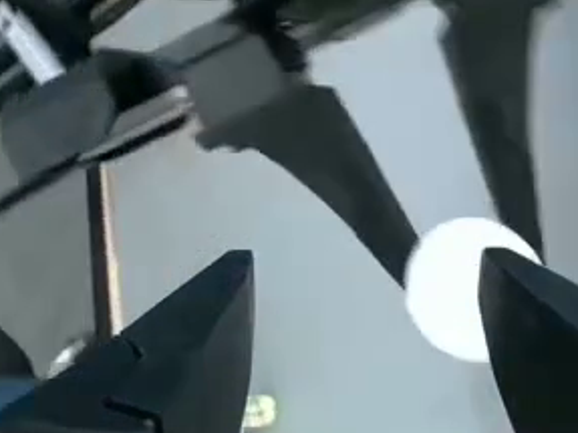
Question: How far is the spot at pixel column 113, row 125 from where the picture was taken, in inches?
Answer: 6.0 inches

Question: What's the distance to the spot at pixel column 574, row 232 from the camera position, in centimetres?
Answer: 37.5 centimetres

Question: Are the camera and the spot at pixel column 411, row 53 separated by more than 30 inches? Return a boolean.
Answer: false

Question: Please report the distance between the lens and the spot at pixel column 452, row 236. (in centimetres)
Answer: 12.8 centimetres

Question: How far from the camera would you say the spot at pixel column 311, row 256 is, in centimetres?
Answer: 47.5 centimetres

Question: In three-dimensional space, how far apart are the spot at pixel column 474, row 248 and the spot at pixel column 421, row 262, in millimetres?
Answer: 11 millimetres

